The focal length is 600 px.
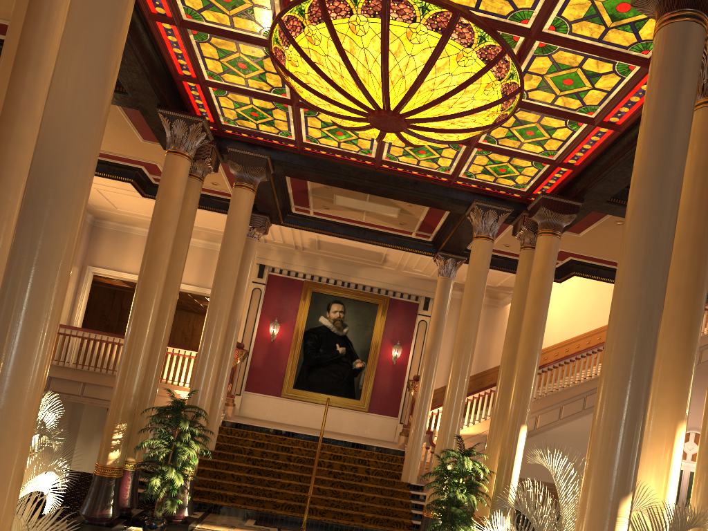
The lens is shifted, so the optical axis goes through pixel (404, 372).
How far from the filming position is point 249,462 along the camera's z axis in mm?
12208

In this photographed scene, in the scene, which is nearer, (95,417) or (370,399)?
(370,399)

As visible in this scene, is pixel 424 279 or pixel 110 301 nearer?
pixel 424 279

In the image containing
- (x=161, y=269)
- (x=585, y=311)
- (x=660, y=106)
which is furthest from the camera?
(x=585, y=311)

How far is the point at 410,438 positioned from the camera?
41.9ft

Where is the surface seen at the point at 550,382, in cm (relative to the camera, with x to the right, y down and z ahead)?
(458, 31, 1850)

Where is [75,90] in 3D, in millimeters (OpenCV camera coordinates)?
(-2041, -1741, 3715)

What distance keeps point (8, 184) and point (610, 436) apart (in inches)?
187

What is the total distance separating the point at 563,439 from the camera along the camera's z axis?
47.7 ft

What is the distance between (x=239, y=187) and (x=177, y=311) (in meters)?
14.3

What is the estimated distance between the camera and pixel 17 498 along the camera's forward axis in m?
3.73

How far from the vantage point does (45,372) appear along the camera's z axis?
3.77 m

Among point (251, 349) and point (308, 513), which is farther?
point (251, 349)

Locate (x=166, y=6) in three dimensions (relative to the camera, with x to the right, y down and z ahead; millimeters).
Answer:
(-2614, -3984, 6543)

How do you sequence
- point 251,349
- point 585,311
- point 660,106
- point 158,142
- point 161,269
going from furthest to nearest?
point 585,311 > point 251,349 > point 158,142 > point 161,269 > point 660,106

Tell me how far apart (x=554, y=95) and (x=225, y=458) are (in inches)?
351

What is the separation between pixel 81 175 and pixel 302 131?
5727 mm

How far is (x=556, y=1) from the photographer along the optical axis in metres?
5.44

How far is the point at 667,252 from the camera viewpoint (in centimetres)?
416

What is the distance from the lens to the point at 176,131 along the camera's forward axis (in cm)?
844

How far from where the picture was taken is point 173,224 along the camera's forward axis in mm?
8496

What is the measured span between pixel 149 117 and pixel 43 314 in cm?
626

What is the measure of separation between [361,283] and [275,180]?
6.69 metres
